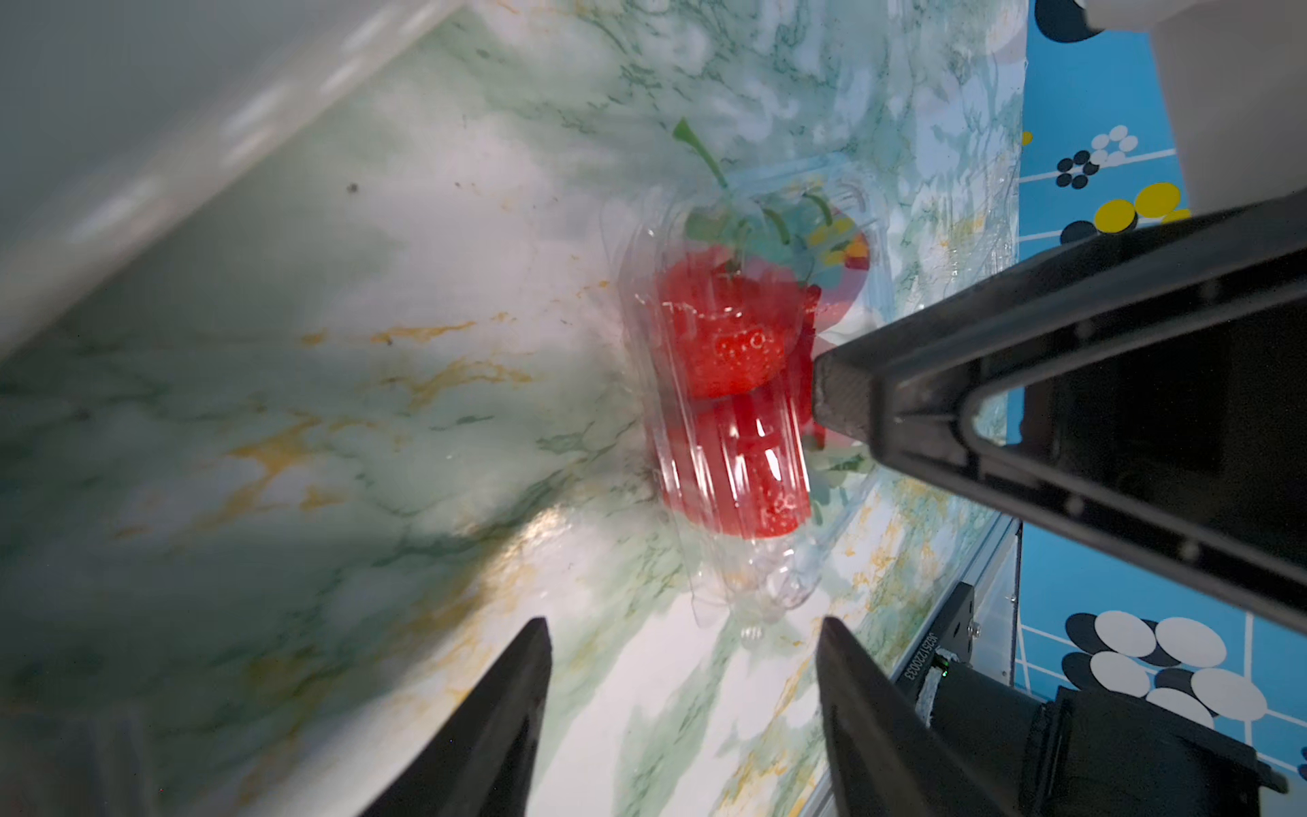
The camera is 0.102 metres above the table.
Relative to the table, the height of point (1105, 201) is 0.053 metres.
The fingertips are 0.038 metres off the table.
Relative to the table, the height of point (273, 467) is 0.000 metres.
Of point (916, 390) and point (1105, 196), point (916, 390) is higher.
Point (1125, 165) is 0.065 metres above the table.
